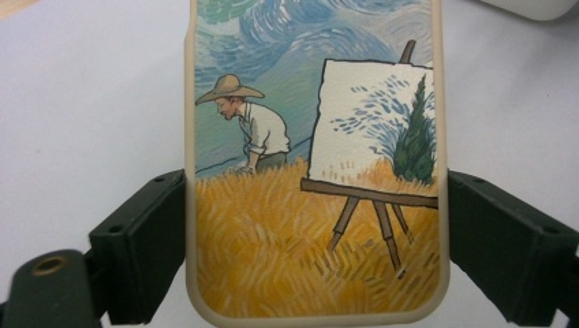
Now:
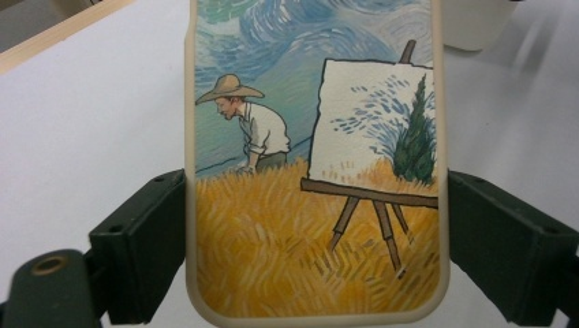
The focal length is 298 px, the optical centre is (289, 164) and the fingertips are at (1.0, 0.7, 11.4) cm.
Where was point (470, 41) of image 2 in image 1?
[538, 10]
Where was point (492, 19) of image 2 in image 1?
out of view
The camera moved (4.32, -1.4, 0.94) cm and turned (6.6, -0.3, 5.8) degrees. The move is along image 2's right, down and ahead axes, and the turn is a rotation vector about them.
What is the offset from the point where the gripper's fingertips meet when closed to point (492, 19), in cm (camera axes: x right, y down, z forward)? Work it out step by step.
Same point in image 1: out of view, so can't triangulate
Depth ≈ 21.7 cm
Right of the camera ≈ 15.0 cm
Down from the camera ≈ -10.7 cm
Offset = (right, down, depth) - fingertips = (15.0, -10.7, 21.7) - (1.0, 0.7, 11.4) = (14.0, -11.4, 10.3) cm
Would the fingertips close on that exact spot? no
